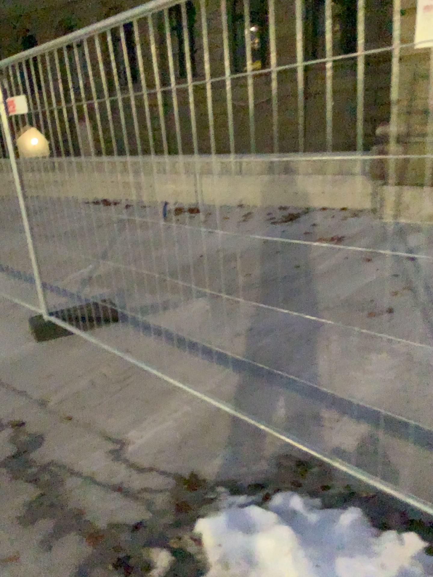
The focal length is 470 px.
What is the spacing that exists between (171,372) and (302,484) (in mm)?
1263

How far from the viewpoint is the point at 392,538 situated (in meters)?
1.57

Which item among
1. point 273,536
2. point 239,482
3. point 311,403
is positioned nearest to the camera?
point 273,536

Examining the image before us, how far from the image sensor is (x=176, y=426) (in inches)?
97.4

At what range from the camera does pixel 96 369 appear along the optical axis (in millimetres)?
3145

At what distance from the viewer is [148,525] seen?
6.10 feet

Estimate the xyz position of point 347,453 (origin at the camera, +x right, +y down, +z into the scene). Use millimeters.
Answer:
(585, 759, 2107)

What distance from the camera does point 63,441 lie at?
7.95 feet

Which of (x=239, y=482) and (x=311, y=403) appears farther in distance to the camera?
(x=311, y=403)

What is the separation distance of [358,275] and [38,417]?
3.15m

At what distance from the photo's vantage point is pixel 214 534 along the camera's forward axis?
5.58ft

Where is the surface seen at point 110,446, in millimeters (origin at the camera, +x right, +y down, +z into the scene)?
(-522, 816, 2357)

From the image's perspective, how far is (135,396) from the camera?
2.79 metres

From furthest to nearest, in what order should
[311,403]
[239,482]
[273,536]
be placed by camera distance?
1. [311,403]
2. [239,482]
3. [273,536]

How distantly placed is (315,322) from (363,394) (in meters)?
1.03

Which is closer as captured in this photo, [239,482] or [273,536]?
[273,536]

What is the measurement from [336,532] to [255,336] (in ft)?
6.18

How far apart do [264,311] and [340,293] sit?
2.47 feet

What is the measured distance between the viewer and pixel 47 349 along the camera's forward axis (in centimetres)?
352

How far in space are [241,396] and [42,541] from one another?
122 cm

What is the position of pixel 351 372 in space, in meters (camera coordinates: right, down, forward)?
(0.83, 0.54, 2.88)

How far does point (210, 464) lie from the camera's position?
216 cm
